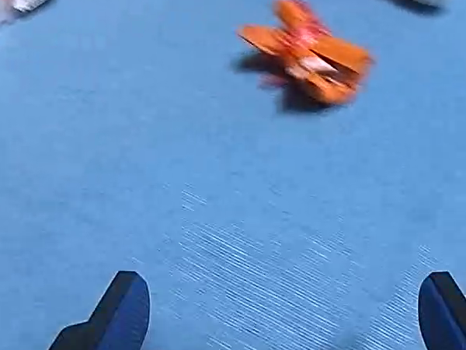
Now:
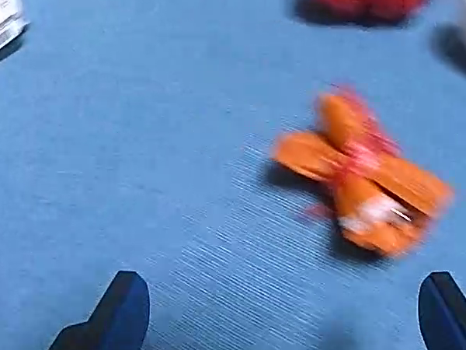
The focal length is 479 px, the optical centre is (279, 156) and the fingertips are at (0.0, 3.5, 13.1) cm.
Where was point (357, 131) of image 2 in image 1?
[301, 20]
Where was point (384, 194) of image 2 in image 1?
[320, 58]
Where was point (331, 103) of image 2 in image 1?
[283, 3]
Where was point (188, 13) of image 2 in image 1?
out of view
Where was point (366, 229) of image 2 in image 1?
[304, 75]
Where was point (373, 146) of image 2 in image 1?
[313, 30]
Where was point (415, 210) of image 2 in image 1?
[344, 67]
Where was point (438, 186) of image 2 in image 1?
[362, 52]
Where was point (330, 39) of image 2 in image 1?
out of view
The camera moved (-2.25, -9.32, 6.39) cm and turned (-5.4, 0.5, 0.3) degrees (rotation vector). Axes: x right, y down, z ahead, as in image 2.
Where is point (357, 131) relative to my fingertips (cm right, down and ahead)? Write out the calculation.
Match in image 1: (301, 20)
Lens distortion: small
With the camera's turn undone = (301, 20) rotated by (5.4, -0.5, -0.3) degrees = (297, -30)
Disparity in y = -30 − 131 = -161 px
Pixels from centre = -30 − 156 = -186 px
Depth = (focal length × move down − pixels from centre × move ahead) / disparity = (479 × (-9.32) − (-186) × 6.39) / (-161) = (-4464.28 − (-1188.54)) / (-161) = -3275.74 / (-161) = 20.3 cm
Right of the camera = (x − centre x) × depth / focal length = (357 − 279) × 20.3 / 479 = 3.3 cm
Down from the camera = (y − centre y) × depth / focal length = (131 − 156) × 20.3 / 479 = -1.1 cm
From the fingertips = (right, down, depth) − fingertips = (3.3, -1.1, 20.3) − (0.0, 3.5, 13.1) = (3.3, -4.6, 7.2) cm
Between the fingers? no
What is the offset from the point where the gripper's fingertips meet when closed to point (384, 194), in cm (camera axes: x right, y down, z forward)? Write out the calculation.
Match in image 1: (320, 58)
Lens distortion: small
With the camera's turn undone = (320, 58) rotated by (5.4, -0.5, -0.3) degrees = (316, 10)
Disparity in y = 10 − 194 = -184 px
Pixels from centre = 10 − 156 = -146 px
Depth = (focal length × move down − pixels from centre × move ahead) / disparity = (479 × (-9.32) − (-146) × 6.39) / (-184) = (-4464.28 − (-932.94)) / (-184) = -3531.34 / (-184) = 19.2 cm
Right of the camera = (x − centre x) × depth / focal length = (384 − 279) × 19.2 / 479 = 4.2 cm
Down from the camera = (y − centre y) × depth / focal length = (194 − 156) × 19.2 / 479 = 1.5 cm
From the fingertips = (right, down, depth) − fingertips = (4.2, 1.5, 19.2) − (0.0, 3.5, 13.1) = (4.2, -2.0, 6.1) cm
Between the fingers? no
